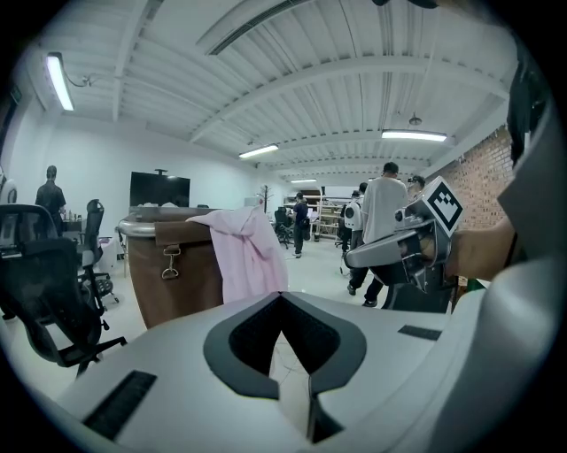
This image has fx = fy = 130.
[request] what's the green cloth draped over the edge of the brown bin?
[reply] The cloth is pink, not green.
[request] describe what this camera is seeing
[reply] A fisheye view over a gripper shows a white-walled workshop with a cloth hung on a large brown container, office chairs, a dark screen and several people standing around.
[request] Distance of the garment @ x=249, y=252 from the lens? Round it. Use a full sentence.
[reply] The garment @ x=249, y=252 has a depth from the camera of 28 centimetres.
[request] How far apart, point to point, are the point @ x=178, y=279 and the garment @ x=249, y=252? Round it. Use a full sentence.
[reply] Measured point to point, the point @ x=178, y=279 and the garment @ x=249, y=252 are 15 centimetres apart.
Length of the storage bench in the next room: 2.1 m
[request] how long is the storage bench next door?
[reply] The storage bench next door is 2.1 m long.
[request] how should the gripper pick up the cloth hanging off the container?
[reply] Pinch a loose fold and lift gently.
